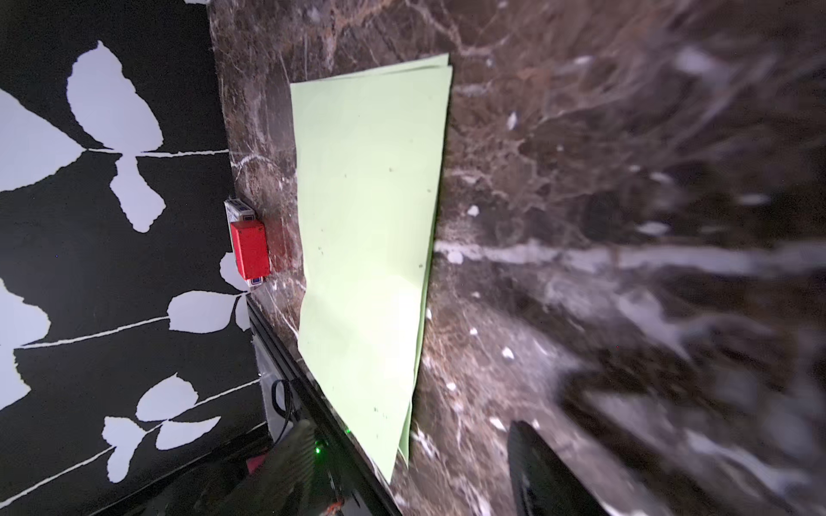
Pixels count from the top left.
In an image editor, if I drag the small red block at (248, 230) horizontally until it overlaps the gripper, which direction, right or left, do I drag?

Right

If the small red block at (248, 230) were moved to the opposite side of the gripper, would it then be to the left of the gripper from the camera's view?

No

